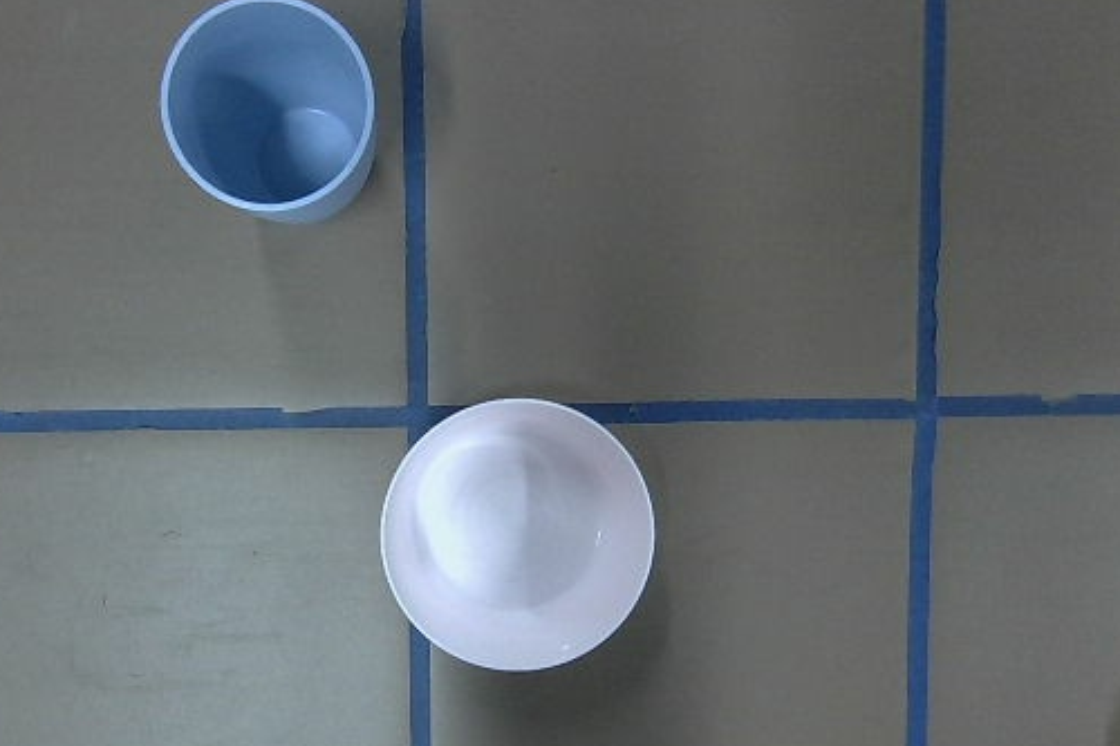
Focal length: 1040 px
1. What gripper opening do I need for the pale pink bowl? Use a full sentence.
The physical width of the pale pink bowl comes out to 12.0 cm.
